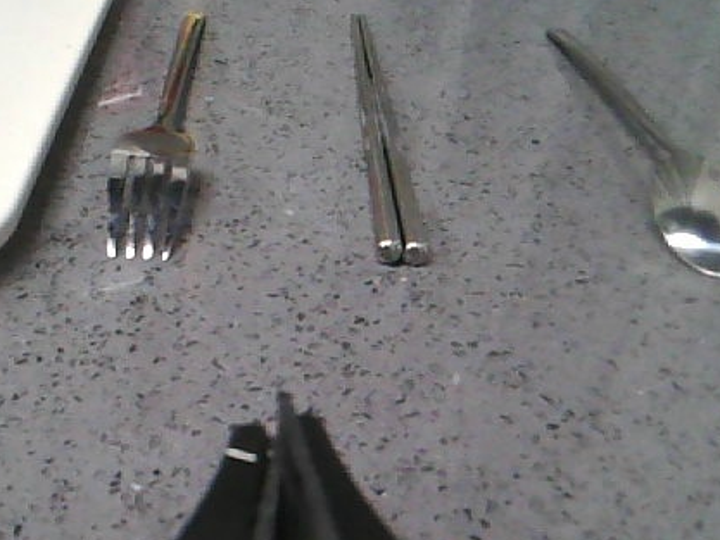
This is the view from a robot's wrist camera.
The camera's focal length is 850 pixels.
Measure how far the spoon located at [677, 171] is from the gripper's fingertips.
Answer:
approx. 22.1 centimetres
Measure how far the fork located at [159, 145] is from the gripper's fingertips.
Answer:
approx. 15.2 centimetres
